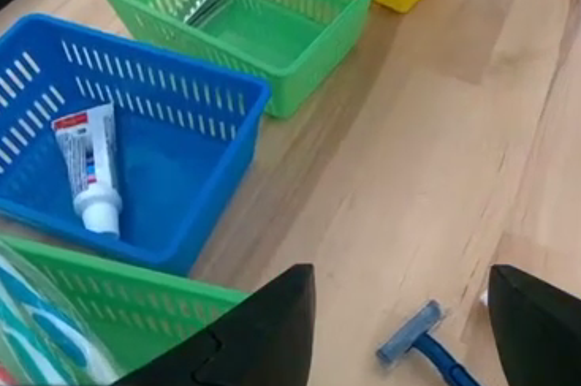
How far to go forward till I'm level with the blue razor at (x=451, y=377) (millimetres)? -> about 95 mm
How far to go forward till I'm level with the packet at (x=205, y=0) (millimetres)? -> about 300 mm
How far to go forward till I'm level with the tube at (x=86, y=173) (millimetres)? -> about 168 mm
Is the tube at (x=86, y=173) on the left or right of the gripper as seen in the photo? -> left
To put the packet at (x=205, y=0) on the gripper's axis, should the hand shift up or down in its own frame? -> up
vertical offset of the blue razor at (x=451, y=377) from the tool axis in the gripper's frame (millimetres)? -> 99 mm down
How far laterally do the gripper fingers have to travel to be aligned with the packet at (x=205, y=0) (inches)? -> 5 in to the left
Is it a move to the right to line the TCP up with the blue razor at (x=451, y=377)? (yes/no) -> yes
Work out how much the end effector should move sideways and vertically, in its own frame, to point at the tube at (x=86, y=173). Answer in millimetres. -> 159 mm to the left, then 24 mm down
